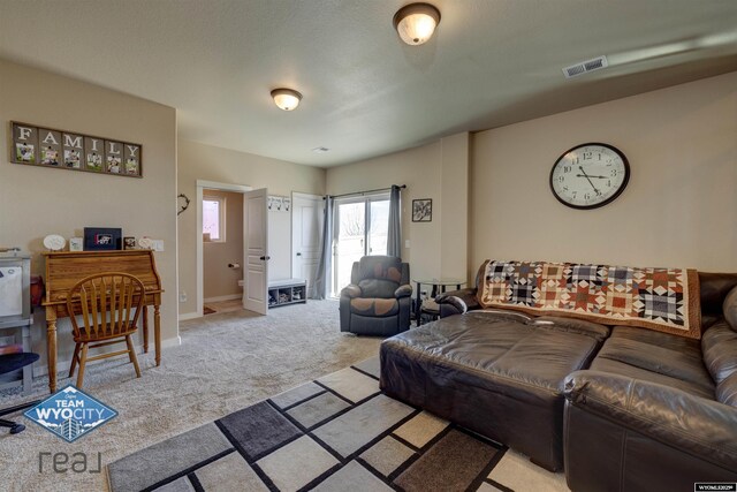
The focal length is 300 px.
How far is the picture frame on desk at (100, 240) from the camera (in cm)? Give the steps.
Endpoints: (83, 238), (122, 238)
True size ≈ 37.3 cm
Size in the image = 122 - 83 = 39 px
Depth = focal length · true size / size in the image = 300 · 37.3 / 39 = 286.9 cm
